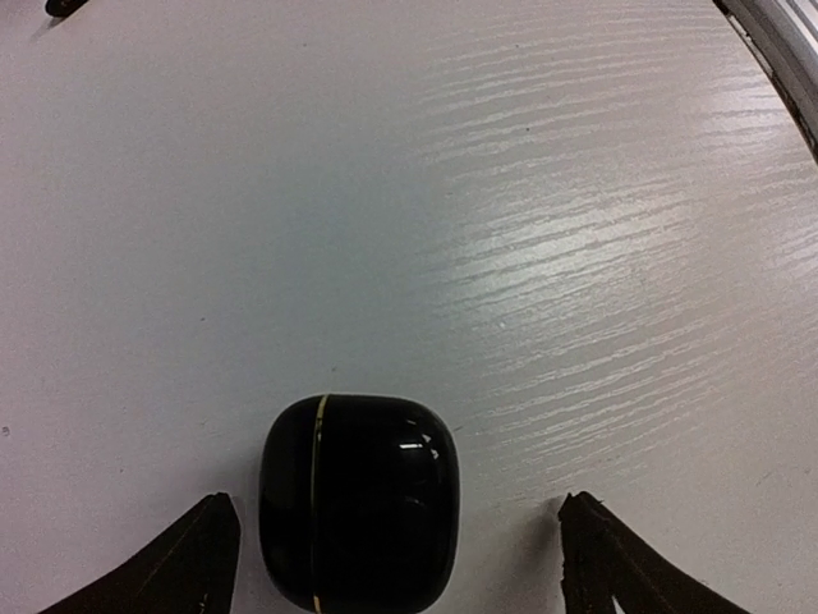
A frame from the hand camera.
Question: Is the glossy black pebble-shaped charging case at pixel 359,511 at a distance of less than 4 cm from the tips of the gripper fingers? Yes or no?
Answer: Yes

